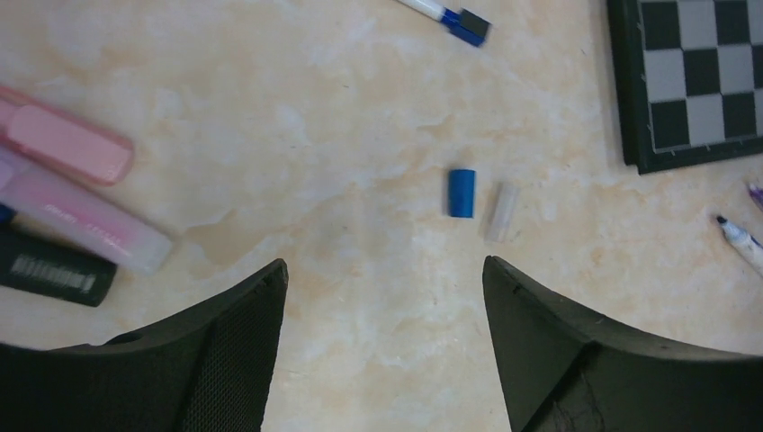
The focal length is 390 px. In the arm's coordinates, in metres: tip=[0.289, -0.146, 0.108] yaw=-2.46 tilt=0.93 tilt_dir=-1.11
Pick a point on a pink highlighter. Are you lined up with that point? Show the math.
Pink highlighter: at (70, 144)
Going straight down, the gripper lands at: (344, 252)
Error right in the image ≈ -0.139 m
Error up in the image ≈ 0.055 m
Image right, in the arm's axes = (cos(yaw), sin(yaw)) = (cos(-2.46), sin(-2.46)) = (-0.777, -0.630)
Image up, in the arm's axes = (-sin(yaw), cos(yaw)) = (0.630, -0.777)
Move = error right × image right + error up × image up = -0.139 × (-0.777, -0.630) + 0.055 × (0.630, -0.777) = (0.143, 0.045) m
Goal = tip + move = (0.289, -0.146) + (0.143, 0.045) = (0.432, -0.101) m
Length of the move = √(0.143² + 0.045²) = 0.150 m
Lined up (within 0.02 m)? 0.150 ≥ 0.02, so no
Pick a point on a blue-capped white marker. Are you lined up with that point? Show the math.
Blue-capped white marker: at (467, 26)
Going straight down, the gripper lands at: (344, 252)
Error right in the image ≈ 0.073 m
Error up in the image ≈ 0.143 m
Image right, in the arm's axes = (cos(yaw), sin(yaw)) = (cos(-2.46), sin(-2.46)) = (-0.777, -0.630)
Image up, in the arm's axes = (-sin(yaw), cos(yaw)) = (0.630, -0.777)
Move = error right × image right + error up × image up = 0.073 × (-0.777, -0.630) + 0.143 × (0.630, -0.777) = (0.033, -0.157) m
Goal = tip + move = (0.289, -0.146) + (0.033, -0.157) = (0.322, -0.303) m
Length of the move = √(0.033² + (-0.157)²) = 0.160 m
Lined up (within 0.02 m)? 0.160 ≥ 0.02, so no
